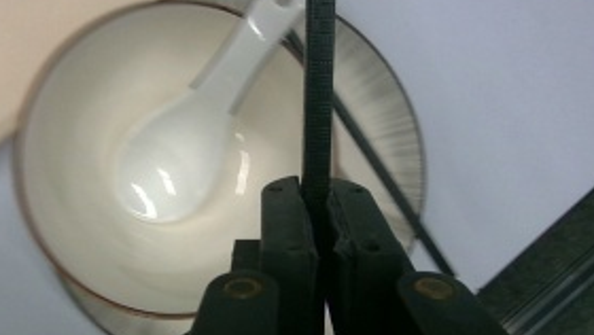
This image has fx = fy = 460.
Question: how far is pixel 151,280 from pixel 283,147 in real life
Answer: About 8.2 cm.

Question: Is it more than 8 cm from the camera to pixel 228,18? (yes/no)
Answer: yes

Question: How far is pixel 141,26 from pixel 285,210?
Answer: I'd say 10.6 cm.

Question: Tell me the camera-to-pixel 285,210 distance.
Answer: The depth is 9.0 cm.

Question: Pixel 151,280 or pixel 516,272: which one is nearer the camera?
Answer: Pixel 151,280 is nearer.

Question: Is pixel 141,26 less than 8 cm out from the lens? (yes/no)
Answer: no

